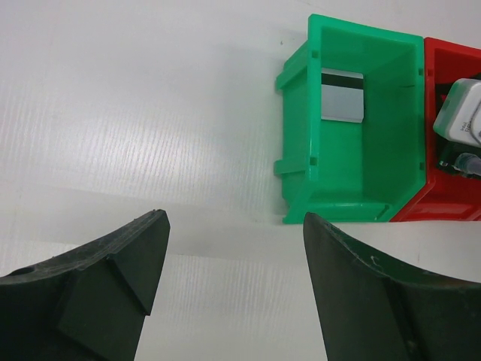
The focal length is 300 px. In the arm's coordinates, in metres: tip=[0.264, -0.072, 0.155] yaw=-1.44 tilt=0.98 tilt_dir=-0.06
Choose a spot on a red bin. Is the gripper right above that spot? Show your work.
Red bin: pixel (449, 197)
Where the gripper would land: (199, 207)
Gap right in the picture ~ 0.295 m
Gap up in the picture ~ 0.015 m
Picture right, in the arm's axes = (cos(yaw), sin(yaw)) = (cos(-1.44), sin(-1.44)) = (0.130, -0.991)
Picture up, in the arm's axes = (-sin(yaw), cos(yaw)) = (0.991, 0.130)
Move = gap right * picture right + gap up * picture up = 0.295 * (0.130, -0.991) + 0.015 * (0.991, 0.130) = (0.053, -0.290) m
Target = tip + move = (0.264, -0.072) + (0.053, -0.290) = (0.317, -0.362) m
Length of the move = sqrt(0.053**2 + (-0.290)**2) = 0.295 m
Lined up (within 0.02 m)? 0.295 >= 0.02, so no
